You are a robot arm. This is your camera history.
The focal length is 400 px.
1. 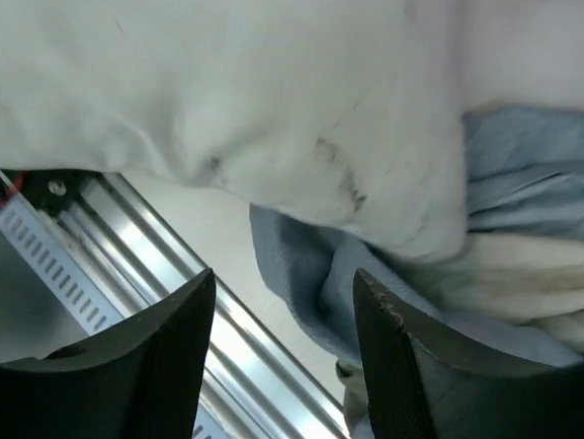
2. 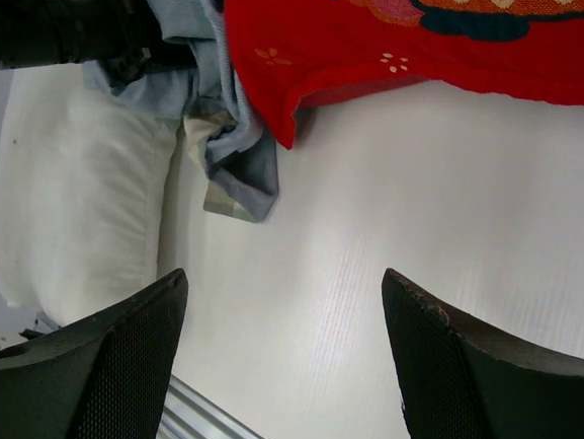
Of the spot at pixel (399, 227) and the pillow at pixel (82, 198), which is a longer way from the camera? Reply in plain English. That's the pillow at pixel (82, 198).
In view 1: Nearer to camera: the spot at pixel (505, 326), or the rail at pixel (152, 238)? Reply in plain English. Closer: the spot at pixel (505, 326)
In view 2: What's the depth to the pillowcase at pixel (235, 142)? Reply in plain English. Roughly 406 mm.
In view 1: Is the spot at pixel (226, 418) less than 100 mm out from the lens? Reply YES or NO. NO
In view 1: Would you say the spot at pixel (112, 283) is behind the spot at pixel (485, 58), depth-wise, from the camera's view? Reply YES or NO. YES
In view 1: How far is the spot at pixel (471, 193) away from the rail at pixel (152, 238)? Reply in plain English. Just about 265 mm.
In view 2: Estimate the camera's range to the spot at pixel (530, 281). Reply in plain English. The camera is 303 mm from the spot at pixel (530, 281).
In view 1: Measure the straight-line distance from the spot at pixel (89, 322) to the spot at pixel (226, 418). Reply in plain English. approx 156 mm
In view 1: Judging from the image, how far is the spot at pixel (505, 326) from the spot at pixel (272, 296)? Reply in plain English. Looks like 175 mm.
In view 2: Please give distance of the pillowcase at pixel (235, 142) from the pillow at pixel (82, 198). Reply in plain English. About 213 mm.
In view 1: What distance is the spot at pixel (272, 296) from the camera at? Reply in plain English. That's 332 mm.
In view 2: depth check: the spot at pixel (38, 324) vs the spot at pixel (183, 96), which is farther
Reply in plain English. Looks like the spot at pixel (38, 324).
